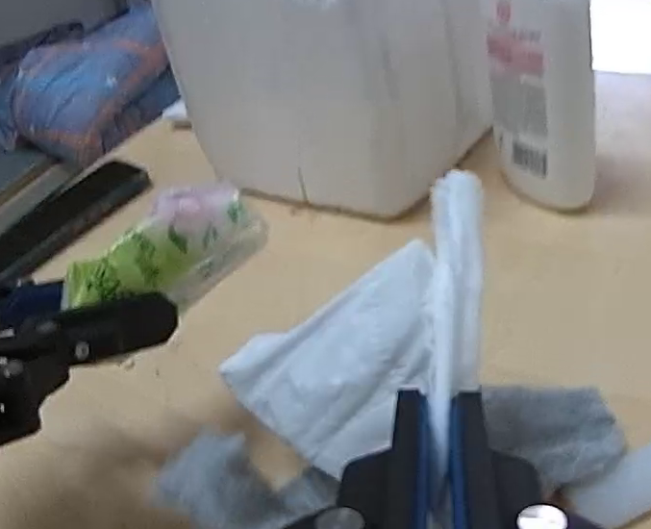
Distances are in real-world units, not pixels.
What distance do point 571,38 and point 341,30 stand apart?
11.0 cm

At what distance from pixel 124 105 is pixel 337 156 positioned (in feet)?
4.115

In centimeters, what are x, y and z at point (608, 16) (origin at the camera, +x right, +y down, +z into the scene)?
(149.0, -136.6, 273.9)

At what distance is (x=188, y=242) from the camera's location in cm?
19.6

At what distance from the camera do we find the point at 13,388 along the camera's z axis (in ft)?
0.438

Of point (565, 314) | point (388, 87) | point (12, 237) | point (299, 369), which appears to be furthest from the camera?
point (12, 237)

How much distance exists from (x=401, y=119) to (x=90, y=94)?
1.238 metres

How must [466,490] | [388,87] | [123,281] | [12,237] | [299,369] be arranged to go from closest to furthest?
[466,490]
[299,369]
[123,281]
[388,87]
[12,237]

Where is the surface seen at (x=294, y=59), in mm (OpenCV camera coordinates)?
(-19, -108, 301)

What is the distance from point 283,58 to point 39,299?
0.183 metres

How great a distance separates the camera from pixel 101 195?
17.47 inches

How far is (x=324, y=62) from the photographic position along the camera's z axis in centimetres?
29.0

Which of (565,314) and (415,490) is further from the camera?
(565,314)

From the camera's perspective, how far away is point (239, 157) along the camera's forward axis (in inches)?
15.22

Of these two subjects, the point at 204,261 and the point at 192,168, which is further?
the point at 192,168

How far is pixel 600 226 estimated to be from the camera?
0.288 meters

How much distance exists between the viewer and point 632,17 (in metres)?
2.687

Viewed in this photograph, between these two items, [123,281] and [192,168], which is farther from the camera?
[192,168]

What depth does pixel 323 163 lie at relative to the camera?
33.9 cm

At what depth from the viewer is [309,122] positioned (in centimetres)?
32.5

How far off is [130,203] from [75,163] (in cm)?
109.5

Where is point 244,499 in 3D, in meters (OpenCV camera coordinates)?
(-0.033, 0.087, 0.207)

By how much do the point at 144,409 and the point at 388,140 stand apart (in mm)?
184
